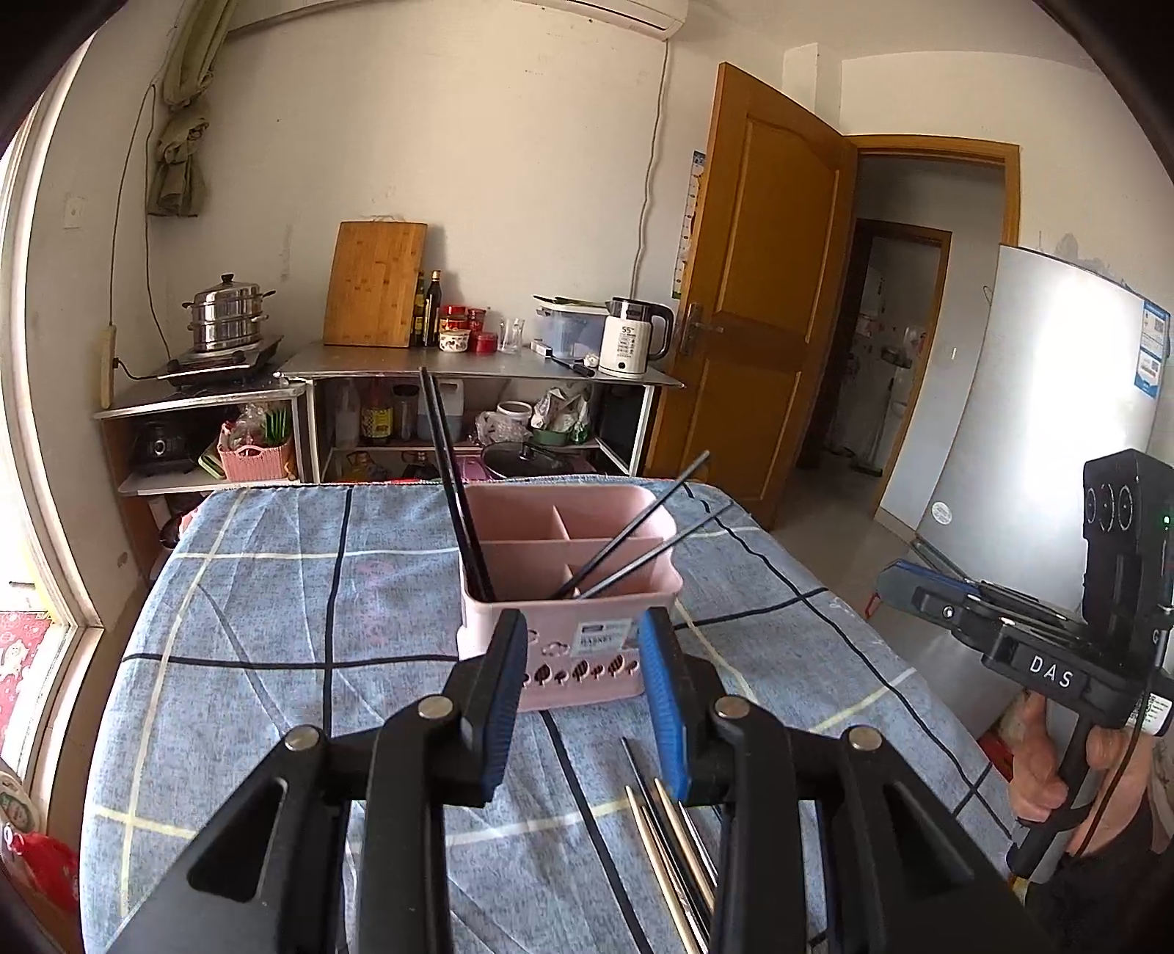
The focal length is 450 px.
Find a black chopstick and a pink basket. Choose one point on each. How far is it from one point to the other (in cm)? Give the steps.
Black chopstick: at (609, 548), depth ≈ 29.3 cm
Pink basket: at (569, 671), depth ≈ 30.4 cm
Offset in the image plane ≈ 9.3 cm
Depth offset = 30.4 − 29.3 = 1.1 cm
Straight-line distance = √(offset in the image plane² + depth offset²) = √(9.3² + 1.1²) = 9.4 cm
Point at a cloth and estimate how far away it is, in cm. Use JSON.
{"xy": [275, 574], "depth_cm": 37.3}
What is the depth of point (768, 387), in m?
1.64
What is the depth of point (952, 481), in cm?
77.1
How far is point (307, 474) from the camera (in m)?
1.08
